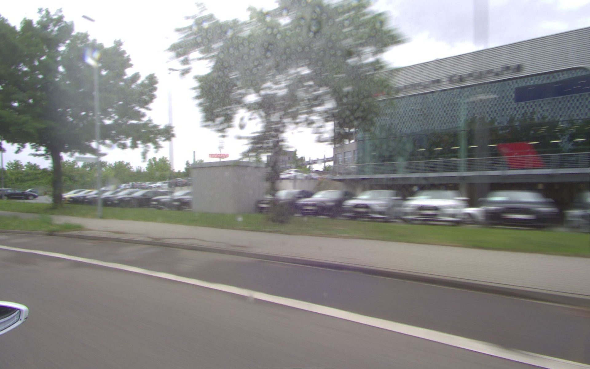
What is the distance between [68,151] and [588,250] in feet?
86.3

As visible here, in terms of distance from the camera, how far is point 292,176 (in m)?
34.8

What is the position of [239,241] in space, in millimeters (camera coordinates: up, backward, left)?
(-1400, -8495, 1578)

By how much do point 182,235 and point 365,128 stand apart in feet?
23.4

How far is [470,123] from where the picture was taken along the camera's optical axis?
223 ft

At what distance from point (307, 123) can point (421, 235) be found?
6364mm

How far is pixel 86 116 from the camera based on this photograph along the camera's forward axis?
83.3 feet

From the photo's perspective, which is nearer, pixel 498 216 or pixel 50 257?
pixel 50 257

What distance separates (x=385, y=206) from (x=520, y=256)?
20.3ft

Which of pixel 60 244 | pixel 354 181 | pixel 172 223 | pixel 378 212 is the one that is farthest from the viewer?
pixel 354 181

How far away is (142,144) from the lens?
23.4m

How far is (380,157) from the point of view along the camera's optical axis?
75.6 meters

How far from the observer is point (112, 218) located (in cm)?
1572

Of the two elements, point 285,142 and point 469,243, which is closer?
point 469,243

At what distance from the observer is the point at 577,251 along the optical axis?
6.14 metres

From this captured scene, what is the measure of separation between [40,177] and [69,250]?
92.0 m

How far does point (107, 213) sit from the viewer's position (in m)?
17.5

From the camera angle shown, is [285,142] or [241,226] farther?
[285,142]

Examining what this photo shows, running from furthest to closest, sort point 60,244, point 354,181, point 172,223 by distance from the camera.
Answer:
1. point 354,181
2. point 172,223
3. point 60,244

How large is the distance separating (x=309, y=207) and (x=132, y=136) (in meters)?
19.2

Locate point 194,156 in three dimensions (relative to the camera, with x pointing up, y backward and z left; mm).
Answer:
(6451, -60187, 20028)

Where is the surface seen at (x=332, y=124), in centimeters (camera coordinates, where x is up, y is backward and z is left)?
(200, -962, -120)

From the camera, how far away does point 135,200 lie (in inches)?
936
